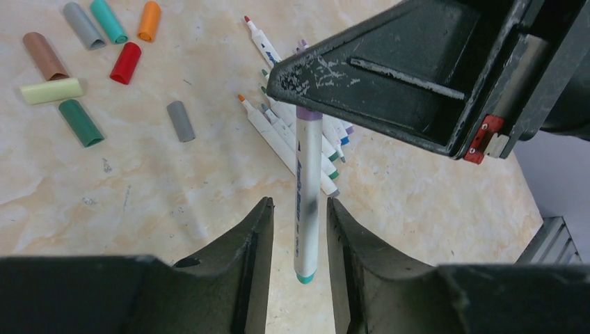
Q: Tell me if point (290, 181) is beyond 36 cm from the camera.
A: No.
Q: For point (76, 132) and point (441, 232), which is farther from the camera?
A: Point (441, 232).
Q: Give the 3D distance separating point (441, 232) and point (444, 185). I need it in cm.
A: 6.6 cm.
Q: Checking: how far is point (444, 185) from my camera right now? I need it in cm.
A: 40.3 cm.
